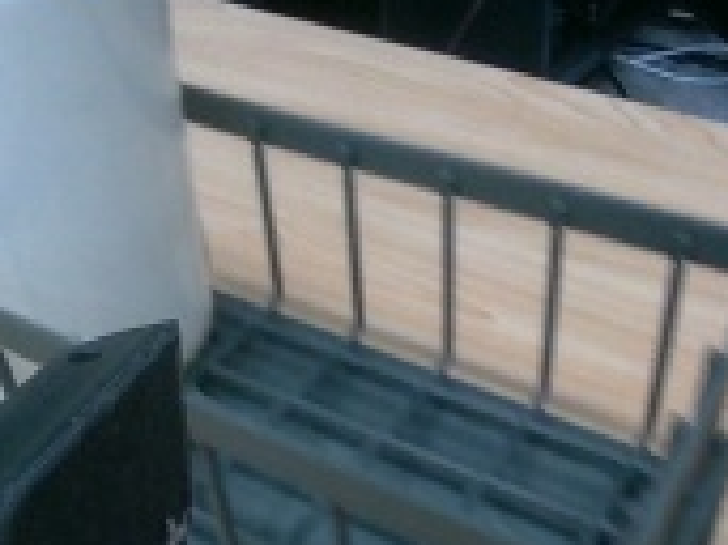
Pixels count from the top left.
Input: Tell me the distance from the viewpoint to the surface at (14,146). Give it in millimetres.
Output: 181 millimetres
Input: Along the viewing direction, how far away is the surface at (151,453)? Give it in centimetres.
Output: 8.6 centimetres
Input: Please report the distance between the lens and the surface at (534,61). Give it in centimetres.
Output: 162.7 centimetres
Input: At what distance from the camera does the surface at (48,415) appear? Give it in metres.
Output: 0.076 metres
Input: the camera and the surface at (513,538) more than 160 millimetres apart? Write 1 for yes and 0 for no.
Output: 0
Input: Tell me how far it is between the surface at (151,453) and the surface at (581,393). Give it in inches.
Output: 8.8 inches
